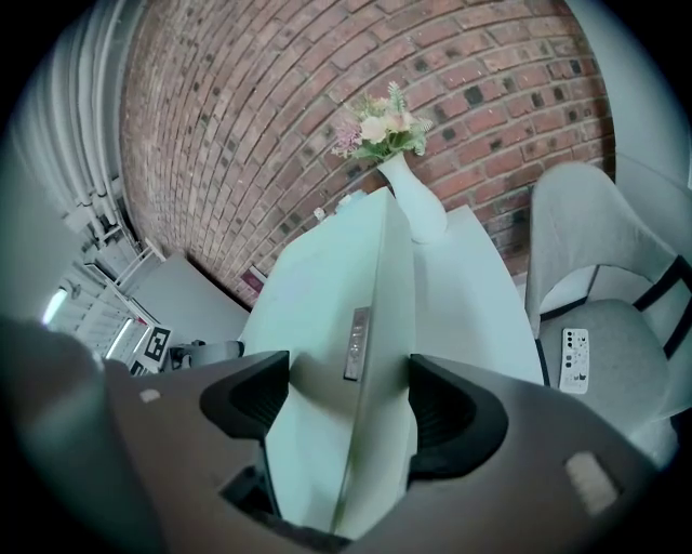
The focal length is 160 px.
<question>If you measured straight from the spot at (x=228, y=303) to the spot at (x=404, y=141) with a ruler, what would you get?
A) 57.9 inches B) 122.9 inches</question>
<answer>A) 57.9 inches</answer>
<question>distance from camera to the spot at (x=478, y=146)?
A) 17.9 inches B) 10.4 inches C) 53.0 inches D) 30.8 inches</question>
<answer>B) 10.4 inches</answer>
<question>From where this photo was taken, how far away is the spot at (x=217, y=332)?
A) 39.3 inches B) 18.1 inches</question>
<answer>A) 39.3 inches</answer>
